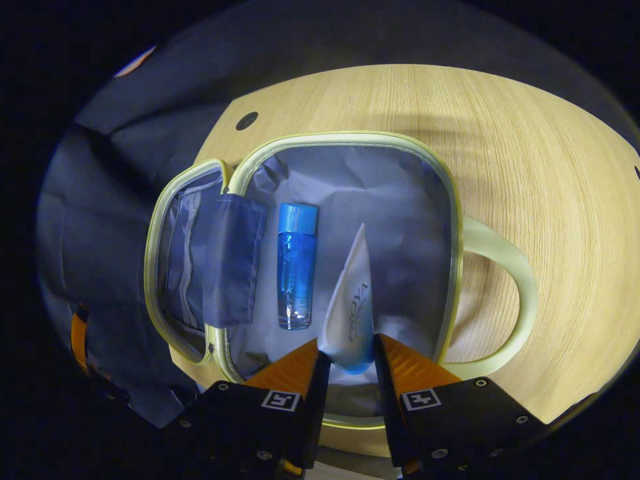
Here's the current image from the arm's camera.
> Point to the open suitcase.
(x=346, y=140)
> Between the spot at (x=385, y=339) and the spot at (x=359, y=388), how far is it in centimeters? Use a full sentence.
distance from the spot at (x=359, y=388) to the spot at (x=385, y=339) is roughly 10.5 centimeters
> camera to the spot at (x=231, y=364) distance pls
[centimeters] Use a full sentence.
The depth at the spot at (x=231, y=364) is 19.3 centimeters.
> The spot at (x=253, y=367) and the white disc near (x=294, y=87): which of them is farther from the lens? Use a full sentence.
I don't see a white disc.
